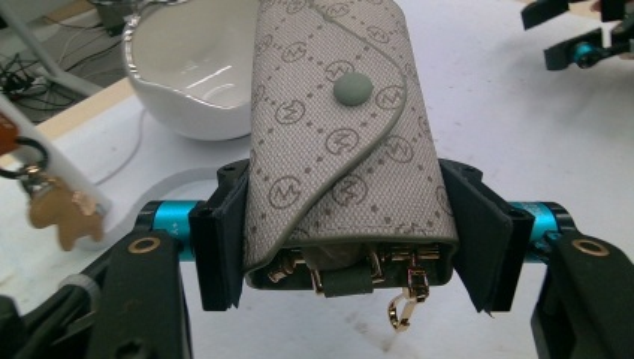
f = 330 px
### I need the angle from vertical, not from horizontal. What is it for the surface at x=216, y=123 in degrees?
13°

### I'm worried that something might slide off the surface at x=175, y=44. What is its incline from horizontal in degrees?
81°

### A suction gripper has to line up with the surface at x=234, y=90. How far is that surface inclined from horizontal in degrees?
18°

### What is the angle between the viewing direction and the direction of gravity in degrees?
38°

